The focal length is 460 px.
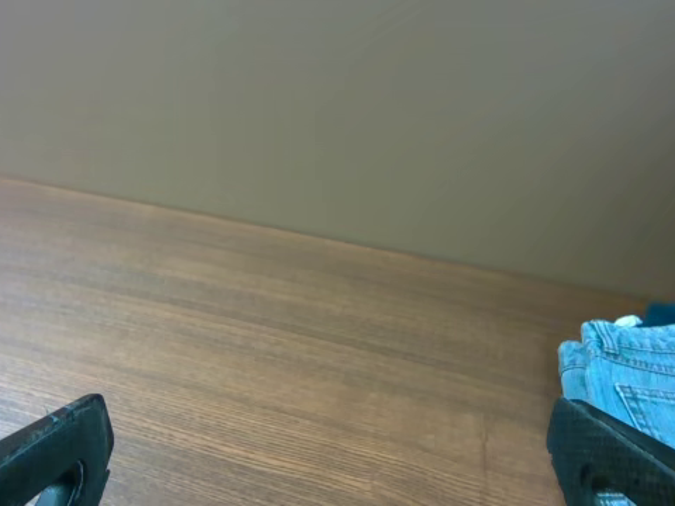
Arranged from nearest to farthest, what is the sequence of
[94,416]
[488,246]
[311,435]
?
[94,416] → [311,435] → [488,246]

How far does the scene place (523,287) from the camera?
1.897ft

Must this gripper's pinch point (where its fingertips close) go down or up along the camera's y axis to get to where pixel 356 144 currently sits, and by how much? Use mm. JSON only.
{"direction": "up", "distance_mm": 171}

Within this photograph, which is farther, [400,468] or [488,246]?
[488,246]

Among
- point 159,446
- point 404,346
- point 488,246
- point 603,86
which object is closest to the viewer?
point 159,446

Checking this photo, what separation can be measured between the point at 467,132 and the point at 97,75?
482mm

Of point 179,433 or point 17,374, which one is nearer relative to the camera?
point 179,433

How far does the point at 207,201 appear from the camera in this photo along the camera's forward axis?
2.134 feet

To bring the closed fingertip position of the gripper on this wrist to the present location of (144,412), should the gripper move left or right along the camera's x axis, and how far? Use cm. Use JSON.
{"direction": "left", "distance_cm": 14.1}

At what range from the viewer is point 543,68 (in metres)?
0.490

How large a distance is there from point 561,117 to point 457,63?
0.132 m

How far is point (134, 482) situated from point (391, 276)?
362 mm

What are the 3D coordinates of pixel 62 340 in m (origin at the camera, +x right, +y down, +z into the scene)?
(-0.235, 0.075, 0.390)

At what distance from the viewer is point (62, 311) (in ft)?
1.396

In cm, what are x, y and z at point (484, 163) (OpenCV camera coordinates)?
(17.8, -10.8, 55.0)

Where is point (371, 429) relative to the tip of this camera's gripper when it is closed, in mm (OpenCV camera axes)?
(26, 99, 249)

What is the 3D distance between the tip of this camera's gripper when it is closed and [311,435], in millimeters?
259

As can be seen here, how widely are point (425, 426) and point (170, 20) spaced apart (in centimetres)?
53.1

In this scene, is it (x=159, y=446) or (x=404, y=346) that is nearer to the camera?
(x=159, y=446)

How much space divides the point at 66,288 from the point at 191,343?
0.520ft

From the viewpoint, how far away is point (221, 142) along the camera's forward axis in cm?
60.5

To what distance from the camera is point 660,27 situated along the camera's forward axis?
1.486ft

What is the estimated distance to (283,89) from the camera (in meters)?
0.557

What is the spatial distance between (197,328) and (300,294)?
4.72 inches

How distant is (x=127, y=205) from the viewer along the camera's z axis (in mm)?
659

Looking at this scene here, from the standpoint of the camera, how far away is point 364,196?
600 millimetres

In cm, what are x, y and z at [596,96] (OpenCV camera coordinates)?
(28.4, -17.2, 49.3)
